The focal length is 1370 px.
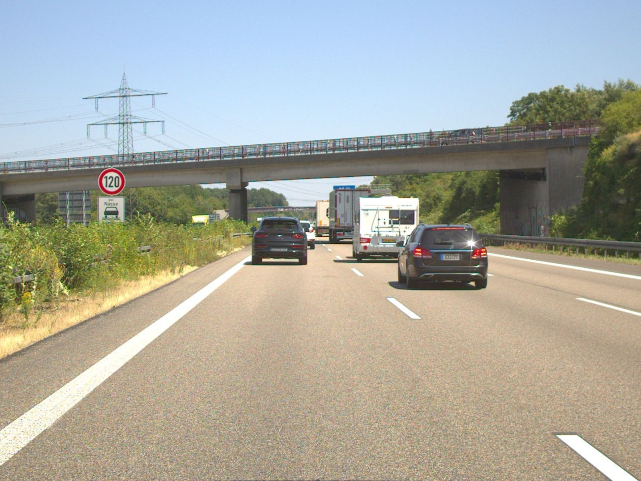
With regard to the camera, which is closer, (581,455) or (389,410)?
(581,455)

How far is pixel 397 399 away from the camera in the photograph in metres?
11.8

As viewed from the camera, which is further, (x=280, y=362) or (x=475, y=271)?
(x=475, y=271)

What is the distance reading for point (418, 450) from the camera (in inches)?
366

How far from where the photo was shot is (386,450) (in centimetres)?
923

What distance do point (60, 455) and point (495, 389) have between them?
4959 mm

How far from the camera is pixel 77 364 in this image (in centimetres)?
1454

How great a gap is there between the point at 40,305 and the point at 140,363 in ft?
31.4

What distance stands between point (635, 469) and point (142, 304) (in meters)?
17.0

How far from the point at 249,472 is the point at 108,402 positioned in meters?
3.44

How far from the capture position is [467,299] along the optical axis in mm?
27070

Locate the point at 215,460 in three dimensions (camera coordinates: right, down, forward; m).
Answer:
(-0.68, 1.40, 8.82)

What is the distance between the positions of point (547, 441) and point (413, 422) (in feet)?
4.18

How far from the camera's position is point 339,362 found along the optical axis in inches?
588

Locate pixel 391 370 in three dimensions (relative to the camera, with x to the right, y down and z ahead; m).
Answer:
(0.72, 1.32, 14.03)

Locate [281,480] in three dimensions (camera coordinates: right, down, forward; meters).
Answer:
(-0.23, 1.41, 8.14)

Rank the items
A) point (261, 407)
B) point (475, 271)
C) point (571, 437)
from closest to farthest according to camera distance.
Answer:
point (571, 437), point (261, 407), point (475, 271)

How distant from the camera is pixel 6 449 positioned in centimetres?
911

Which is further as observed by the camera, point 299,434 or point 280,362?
point 280,362

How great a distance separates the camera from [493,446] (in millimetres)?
9378

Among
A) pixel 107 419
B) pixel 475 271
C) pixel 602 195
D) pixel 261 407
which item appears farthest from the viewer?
pixel 602 195

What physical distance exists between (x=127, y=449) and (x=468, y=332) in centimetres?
1049

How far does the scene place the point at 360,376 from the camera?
13.6 meters
